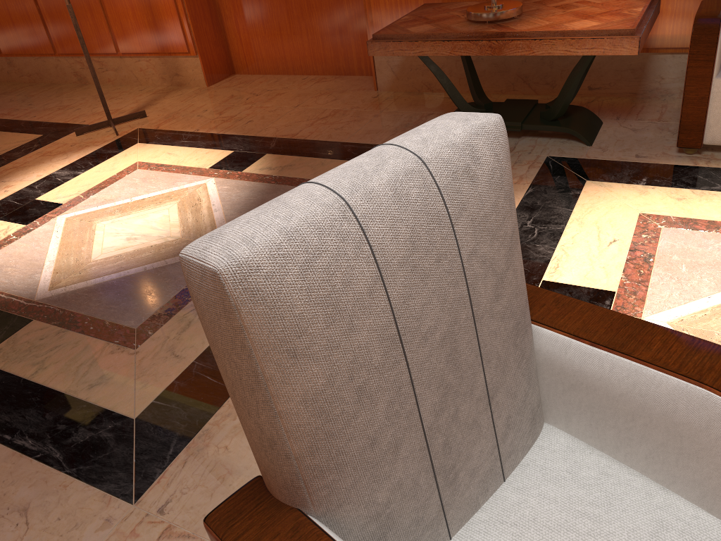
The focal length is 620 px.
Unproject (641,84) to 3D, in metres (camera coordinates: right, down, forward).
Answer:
(1.57, -0.90, 3.49)

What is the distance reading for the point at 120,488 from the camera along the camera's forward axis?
65.4 inches

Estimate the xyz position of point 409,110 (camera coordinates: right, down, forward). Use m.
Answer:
(0.30, -0.84, 3.88)

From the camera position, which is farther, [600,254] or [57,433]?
[600,254]

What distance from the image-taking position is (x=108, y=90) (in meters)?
5.36

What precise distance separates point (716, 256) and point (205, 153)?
2730 mm

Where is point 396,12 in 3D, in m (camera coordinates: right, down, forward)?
(0.23, -1.45, 3.89)

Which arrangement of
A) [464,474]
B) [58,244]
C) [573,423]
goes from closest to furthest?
[464,474], [573,423], [58,244]

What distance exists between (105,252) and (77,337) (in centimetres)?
63

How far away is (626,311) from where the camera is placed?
78.2 inches

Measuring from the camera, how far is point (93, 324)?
234 cm

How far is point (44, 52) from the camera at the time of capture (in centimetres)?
564

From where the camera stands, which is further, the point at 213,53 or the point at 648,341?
the point at 213,53

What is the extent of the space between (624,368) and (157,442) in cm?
132

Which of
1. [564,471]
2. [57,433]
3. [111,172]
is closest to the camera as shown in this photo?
[564,471]

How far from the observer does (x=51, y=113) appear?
4983mm

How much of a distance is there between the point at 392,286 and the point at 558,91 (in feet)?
10.7

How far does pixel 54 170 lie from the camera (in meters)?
3.83

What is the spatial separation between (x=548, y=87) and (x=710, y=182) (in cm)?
137

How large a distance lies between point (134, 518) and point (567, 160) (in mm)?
2362

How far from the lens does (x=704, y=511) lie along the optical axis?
1.00 m

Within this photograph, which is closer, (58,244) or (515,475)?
(515,475)

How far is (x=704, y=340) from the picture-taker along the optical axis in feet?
3.28
